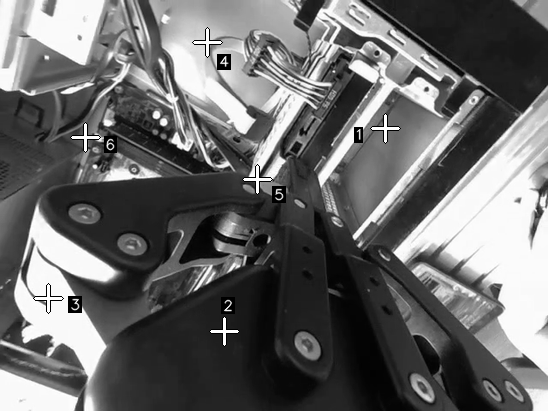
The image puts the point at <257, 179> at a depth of 232 millimetres.
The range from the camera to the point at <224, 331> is 67 millimetres.
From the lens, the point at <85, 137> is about 367 millimetres away.
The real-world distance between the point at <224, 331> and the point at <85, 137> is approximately 371 millimetres.
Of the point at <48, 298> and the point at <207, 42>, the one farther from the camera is the point at <207, 42>.
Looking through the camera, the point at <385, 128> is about 324 millimetres away.
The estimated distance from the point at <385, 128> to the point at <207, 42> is 192 millimetres.
